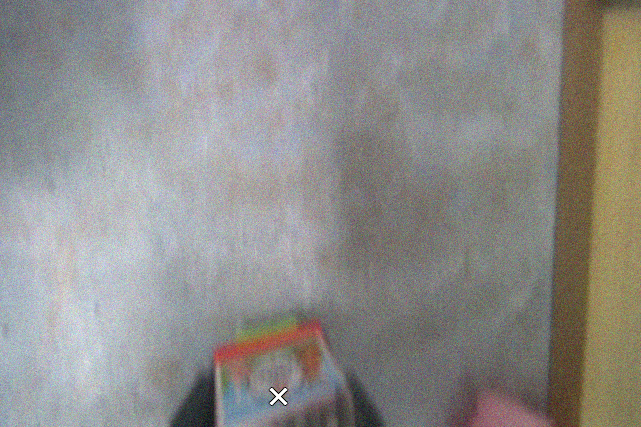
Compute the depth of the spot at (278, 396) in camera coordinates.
2.6in
